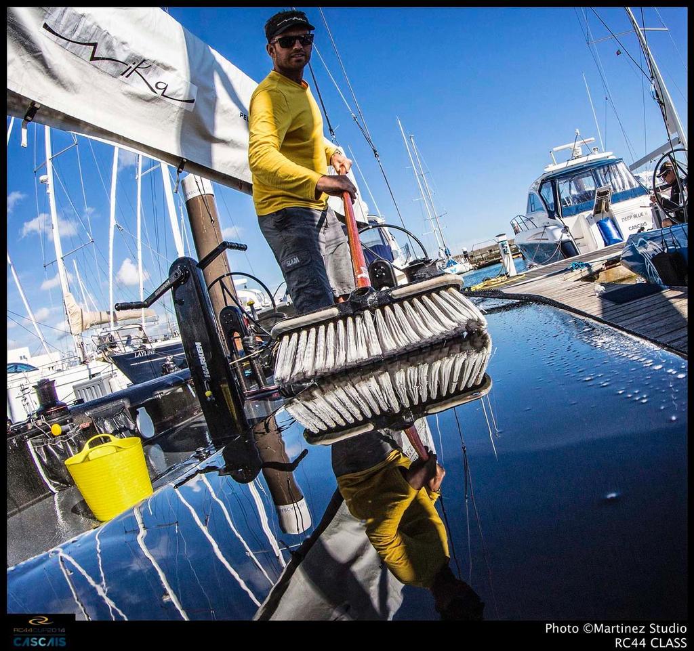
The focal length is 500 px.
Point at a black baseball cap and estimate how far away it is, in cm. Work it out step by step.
Pixel: (285, 23)
Edge pixels: (265, 28), (308, 18)
Size in pixels = √((308 − 265)² + (28 − 18)²) = 44 px
Real size ≈ 19.2 cm
Depth = focal length × real size ÷ size in pixels = 500 × 19.2 ÷ 44 = 218.2 cm
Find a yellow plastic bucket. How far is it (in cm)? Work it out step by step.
Pixel: (111, 475)
Edge pixels: (106, 433), (116, 515)
Size in pixels = √((116 − 106)² + (515 − 433)²) = 83 px
Real size ≈ 34.6 cm
Depth = focal length × real size ÷ size in pixels = 500 × 34.6 ÷ 83 = 208.4 cm
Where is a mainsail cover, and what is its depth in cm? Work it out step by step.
Pixel: (135, 87)
Edge pixels: (7, 32), (365, 204)
Size in pixels = √((365 − 7)² + (204 − 32)²) = 397 px
Real size ≈ 186.0 cm
Depth = focal length × real size ÷ size in pixels = 500 × 186.0 ÷ 397 = 234.3 cm
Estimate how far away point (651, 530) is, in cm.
82.9
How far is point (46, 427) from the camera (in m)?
2.808
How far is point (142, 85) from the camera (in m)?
2.366
